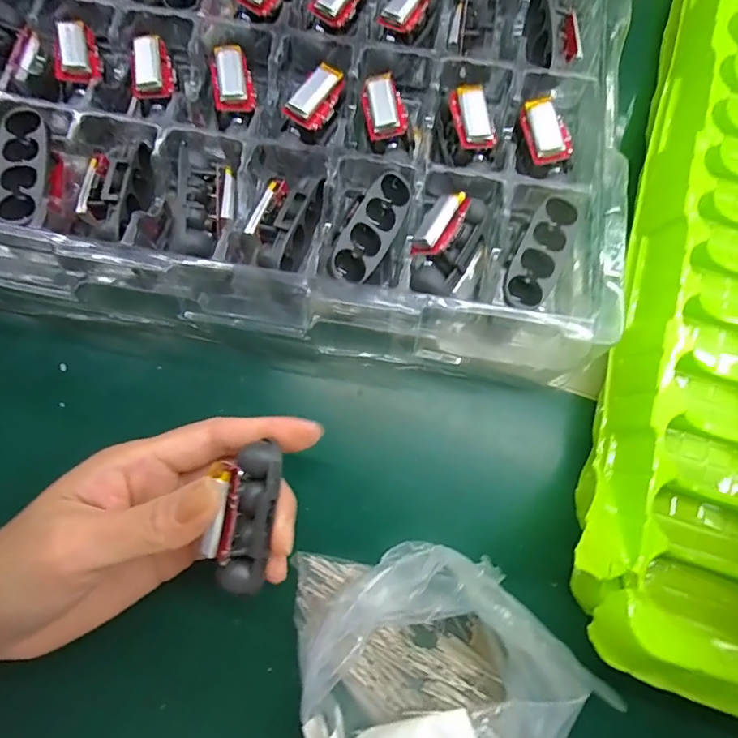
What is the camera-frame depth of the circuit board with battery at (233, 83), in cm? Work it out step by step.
Edge pixels: (228, 44), (238, 114)
Actual size across the view ≈ 3.7 cm
Apparent size = √((238 − 228)² + (114 − 44)²) = 71 px
Focal length ≈ 470 px
Depth = focal length × actual size ÷ apparent size = 470 × 3.7 ÷ 71 = 24.5 cm
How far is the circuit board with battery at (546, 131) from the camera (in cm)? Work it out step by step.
Edge pixels: (534, 99), (556, 165)
Actual size across the view ≈ 3.6 cm
Apparent size = √((556 − 534)² + (165 − 99)²) = 70 px
Depth = focal length × actual size ÷ apparent size = 470 × 3.6 ÷ 70 = 24.2 cm
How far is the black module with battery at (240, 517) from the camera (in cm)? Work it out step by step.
Edge pixels: (251, 443), (233, 594)
Actual size across the view ≈ 6.1 cm
Apparent size = √((251 − 233)² + (594 − 443)²) = 152 px
Depth = focal length × actual size ÷ apparent size = 470 × 6.1 ÷ 152 = 18.9 cm
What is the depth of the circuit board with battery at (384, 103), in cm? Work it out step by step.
Edge pixels: (376, 75), (391, 140)
Actual size across the view ≈ 3.5 cm
Apparent size = √((391 − 376)² + (140 − 75)²) = 67 px
Depth = focal length × actual size ÷ apparent size = 470 × 3.5 ÷ 67 = 24.6 cm
